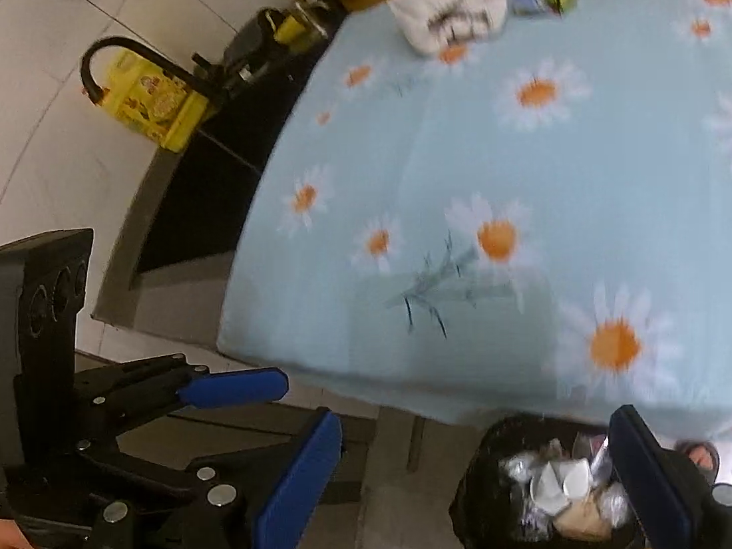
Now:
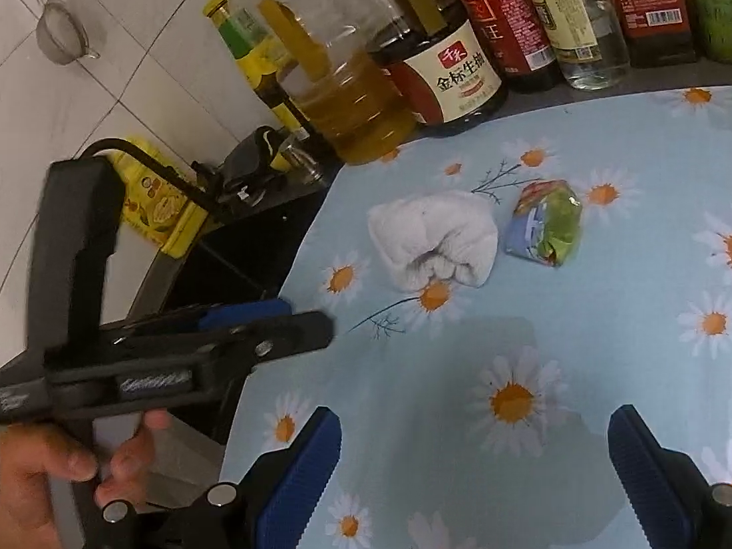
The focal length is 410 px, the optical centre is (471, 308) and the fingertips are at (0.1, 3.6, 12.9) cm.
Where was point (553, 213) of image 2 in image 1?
out of view
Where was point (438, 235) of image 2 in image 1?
out of view
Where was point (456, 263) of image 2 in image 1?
[473, 17]
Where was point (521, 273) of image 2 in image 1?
[530, 24]
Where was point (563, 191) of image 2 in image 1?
out of view
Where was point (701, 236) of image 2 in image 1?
out of view
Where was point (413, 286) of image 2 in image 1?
[434, 48]
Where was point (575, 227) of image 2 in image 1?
out of view
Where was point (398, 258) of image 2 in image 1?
[422, 15]
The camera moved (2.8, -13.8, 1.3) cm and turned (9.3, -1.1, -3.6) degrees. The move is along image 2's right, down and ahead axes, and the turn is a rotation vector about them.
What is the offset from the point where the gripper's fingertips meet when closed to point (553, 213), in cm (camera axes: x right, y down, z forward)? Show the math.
In image 1: out of view, so can't triangulate
Depth by eye ≈ 24.0 cm
Right of the camera ≈ 5.0 cm
Down from the camera ≈ -5.8 cm
From the fingertips = (right, down, depth) − fingertips = (5.0, -5.8, 24.0) − (0.1, 3.6, 12.9) = (4.9, -9.4, 11.1) cm
Between the fingers? no
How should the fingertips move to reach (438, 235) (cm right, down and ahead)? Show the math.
In image 1: out of view, so can't triangulate
Depth by eye ≈ 24.0 cm
Right of the camera = (x − centre x) × depth / focal length = (438 − 471) × 24.0 / 410 = -1.9 cm
Down from the camera = (y − centre y) × depth / focal length = (235 − 308) × 24.0 / 410 = -4.3 cm
From the fingertips = (right, down, depth) − fingertips = (-1.9, -4.3, 24.0) − (0.1, 3.6, 12.9) = (-2.0, -7.9, 11.1) cm
Between the fingers? no
